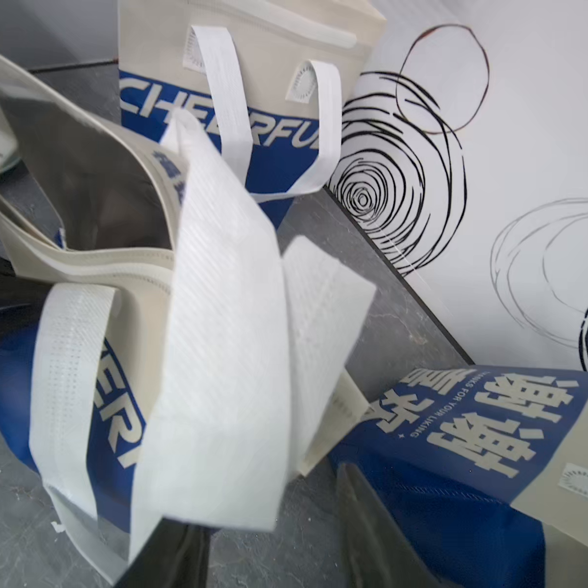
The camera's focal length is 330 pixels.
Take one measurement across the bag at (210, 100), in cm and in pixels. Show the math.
Physical span ≈ 17.8 cm
Opposite edges: (120, 100), (343, 100)
Span in the image = 343 - 120 = 223 px
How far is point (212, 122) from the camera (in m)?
0.287
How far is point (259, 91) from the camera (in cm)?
27.0
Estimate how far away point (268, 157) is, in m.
0.327
